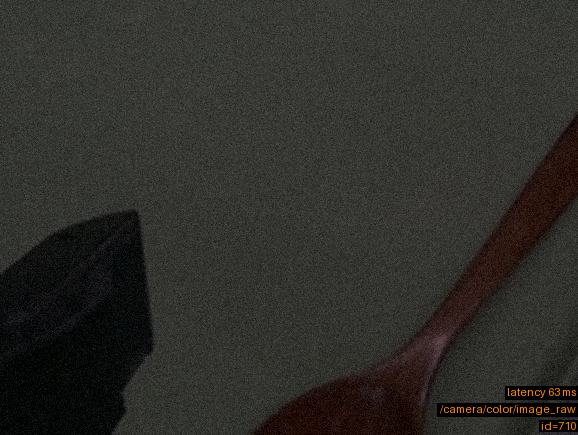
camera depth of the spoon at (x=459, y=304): 16.8cm
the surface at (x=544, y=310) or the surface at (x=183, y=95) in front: The surface at (x=544, y=310)
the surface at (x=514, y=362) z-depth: 16.6cm
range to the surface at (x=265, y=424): 16.0cm
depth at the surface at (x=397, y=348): 17.4cm
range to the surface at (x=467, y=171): 19.8cm
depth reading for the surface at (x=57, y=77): 24.6cm
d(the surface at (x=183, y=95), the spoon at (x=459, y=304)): 12.4cm
